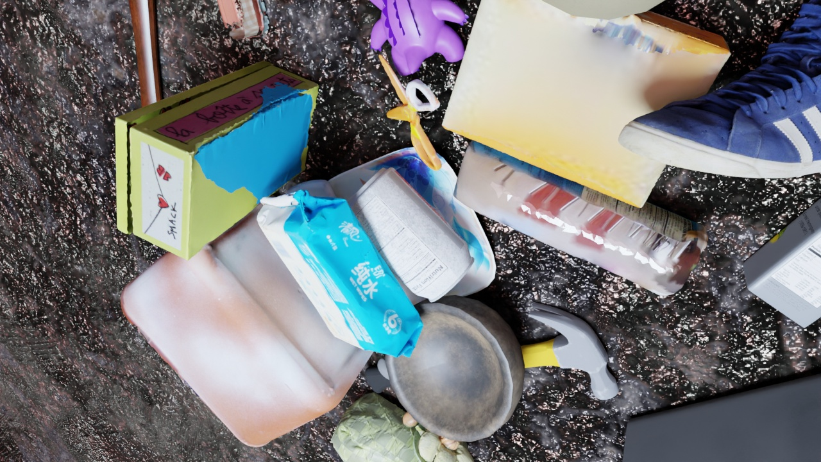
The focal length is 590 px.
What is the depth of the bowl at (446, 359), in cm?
66.6
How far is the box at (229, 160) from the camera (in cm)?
59.2
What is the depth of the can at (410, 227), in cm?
62.1
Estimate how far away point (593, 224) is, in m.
0.523
